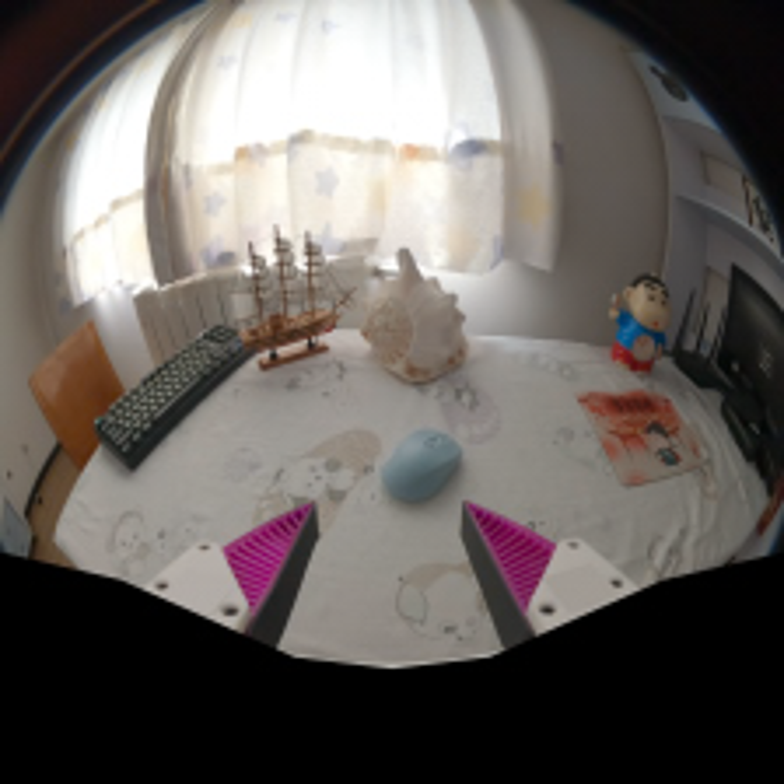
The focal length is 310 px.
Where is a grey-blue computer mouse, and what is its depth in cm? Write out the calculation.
Location: (421, 460)
Edges: (396, 448), (445, 482)
Size in pixels = √((445 − 396)² + (482 − 448)²) = 60 px
Physical size ≈ 6.2 cm
Depth = focal length × physical size / size in pixels = 310 × 6.2 / 60 = 32.0 cm
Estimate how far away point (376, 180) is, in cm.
62.1
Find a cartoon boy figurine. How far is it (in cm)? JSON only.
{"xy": [638, 344], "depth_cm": 47.9}
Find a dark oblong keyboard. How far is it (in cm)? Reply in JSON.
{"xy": [145, 414], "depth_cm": 32.1}
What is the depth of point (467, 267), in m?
0.623
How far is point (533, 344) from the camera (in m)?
0.590
